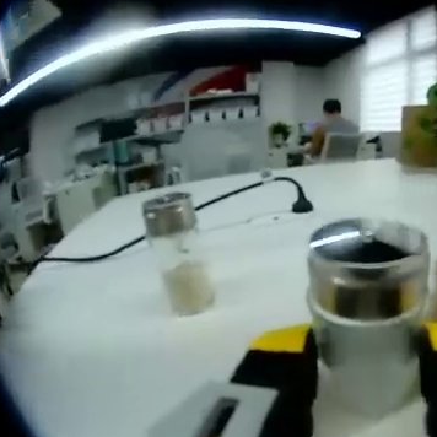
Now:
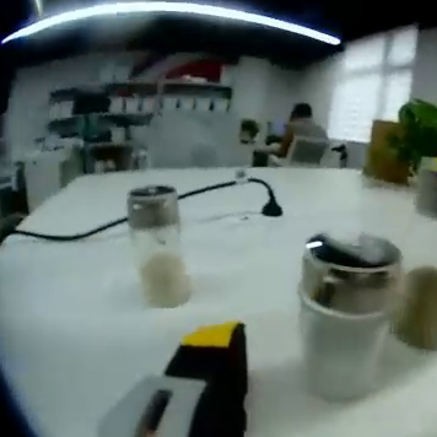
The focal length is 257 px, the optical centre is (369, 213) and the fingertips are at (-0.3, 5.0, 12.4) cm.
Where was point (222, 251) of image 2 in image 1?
[251, 252]
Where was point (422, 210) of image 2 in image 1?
out of view
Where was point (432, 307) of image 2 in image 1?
out of view
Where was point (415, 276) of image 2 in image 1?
out of view
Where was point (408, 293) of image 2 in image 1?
out of view
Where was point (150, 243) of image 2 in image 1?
[171, 252]
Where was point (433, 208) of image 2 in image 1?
out of view
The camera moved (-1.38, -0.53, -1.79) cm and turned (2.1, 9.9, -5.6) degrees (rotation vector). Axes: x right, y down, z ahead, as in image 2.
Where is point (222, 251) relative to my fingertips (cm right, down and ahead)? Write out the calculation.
Match in image 1: (251, 252)
Lens distortion: too large to triangulate
Depth by eye ≈ 26.1 cm
Right of the camera ≈ -17.0 cm
Down from the camera ≈ 4.4 cm
From the fingertips = (right, down, depth) - fingertips = (-17.0, 4.4, 26.1) - (-0.3, 5.0, 12.4) = (-16.7, -0.6, 13.7) cm
Between the fingers? no
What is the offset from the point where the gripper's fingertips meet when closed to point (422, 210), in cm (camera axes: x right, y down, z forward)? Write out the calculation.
Match in image 1: out of view, so can't triangulate
Depth by eye ≈ 15.6 cm
Right of the camera = (x - centre x) * depth / focal length = (422 - 369) * 15.6 / 257 = 3.2 cm
Down from the camera = (y - centre y) * depth / focal length = (210 - 213) * 15.6 / 257 = -0.2 cm
From the fingertips = (right, down, depth) - fingertips = (3.2, -0.2, 15.6) - (-0.3, 5.0, 12.4) = (3.5, -5.2, 3.2) cm
Between the fingers? no
